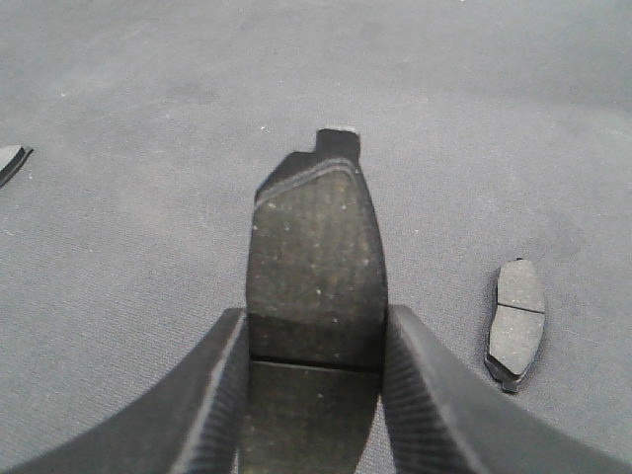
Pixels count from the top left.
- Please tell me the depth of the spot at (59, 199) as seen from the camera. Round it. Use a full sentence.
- The range from the camera to the spot at (59, 199) is 48 cm.
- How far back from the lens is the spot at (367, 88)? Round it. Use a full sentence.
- From the lens, the spot at (367, 88) is about 59 cm away.
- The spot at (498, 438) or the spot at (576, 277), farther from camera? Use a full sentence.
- Between the spot at (498, 438) and the spot at (576, 277), the more distant from the lens is the spot at (576, 277).
